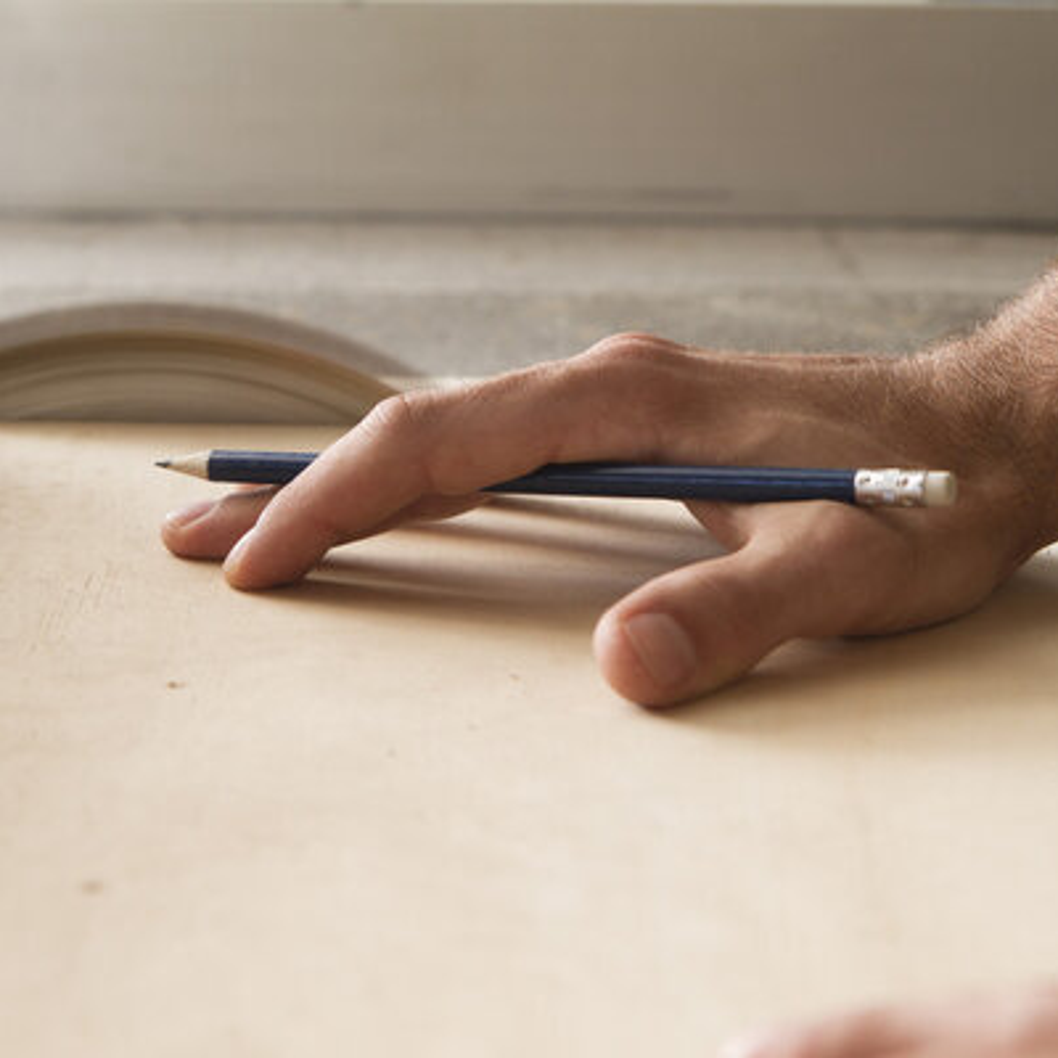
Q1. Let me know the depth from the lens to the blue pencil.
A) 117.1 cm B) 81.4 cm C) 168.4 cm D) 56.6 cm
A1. D)

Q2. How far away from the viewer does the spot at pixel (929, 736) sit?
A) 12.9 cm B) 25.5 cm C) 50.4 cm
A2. C)

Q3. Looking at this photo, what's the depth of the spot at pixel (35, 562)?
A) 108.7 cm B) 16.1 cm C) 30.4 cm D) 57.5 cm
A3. D)

